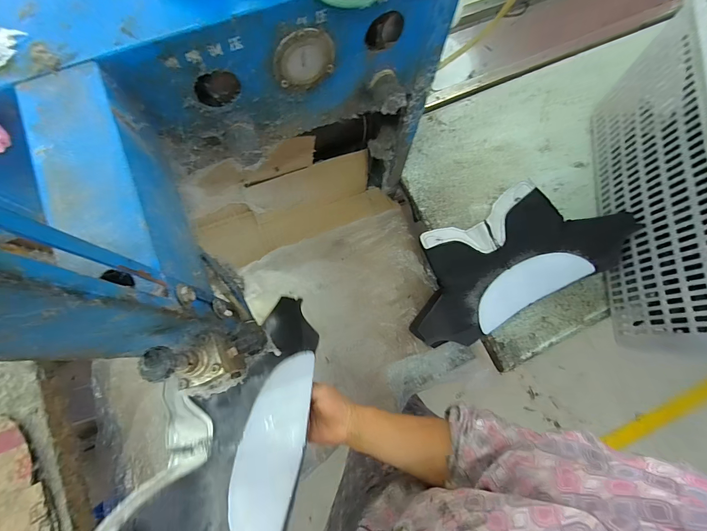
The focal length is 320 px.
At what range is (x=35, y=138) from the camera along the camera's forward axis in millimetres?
208

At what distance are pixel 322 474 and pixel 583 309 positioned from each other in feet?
3.426

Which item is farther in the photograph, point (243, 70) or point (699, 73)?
point (699, 73)

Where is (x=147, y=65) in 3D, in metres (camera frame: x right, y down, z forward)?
(-0.156, -0.151, 0.242)

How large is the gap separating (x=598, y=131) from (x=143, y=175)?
0.782m

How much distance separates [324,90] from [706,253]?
517 mm

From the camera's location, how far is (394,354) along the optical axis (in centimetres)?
61.5

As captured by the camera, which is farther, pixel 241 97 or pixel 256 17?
pixel 241 97

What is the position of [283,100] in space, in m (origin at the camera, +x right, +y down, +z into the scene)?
(-0.071, -0.167, 0.324)

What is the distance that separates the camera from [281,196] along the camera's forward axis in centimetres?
60.8

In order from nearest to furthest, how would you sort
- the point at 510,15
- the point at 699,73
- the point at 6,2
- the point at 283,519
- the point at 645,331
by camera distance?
the point at 6,2 → the point at 283,519 → the point at 699,73 → the point at 645,331 → the point at 510,15

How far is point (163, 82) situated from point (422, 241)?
1.445 feet

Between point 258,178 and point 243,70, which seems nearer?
point 243,70

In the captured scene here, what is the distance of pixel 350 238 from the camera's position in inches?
26.43

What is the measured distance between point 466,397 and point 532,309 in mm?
804

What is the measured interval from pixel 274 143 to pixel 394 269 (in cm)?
36.4

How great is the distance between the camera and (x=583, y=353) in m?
1.225

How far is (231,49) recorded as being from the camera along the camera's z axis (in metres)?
0.258

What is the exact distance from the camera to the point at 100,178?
0.202 meters

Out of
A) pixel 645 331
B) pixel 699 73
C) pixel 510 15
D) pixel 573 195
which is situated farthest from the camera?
pixel 510 15

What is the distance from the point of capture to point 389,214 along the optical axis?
68.1cm

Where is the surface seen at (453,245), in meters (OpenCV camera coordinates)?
(0.186, -0.037, 0.596)

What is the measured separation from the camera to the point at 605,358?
45.95 inches
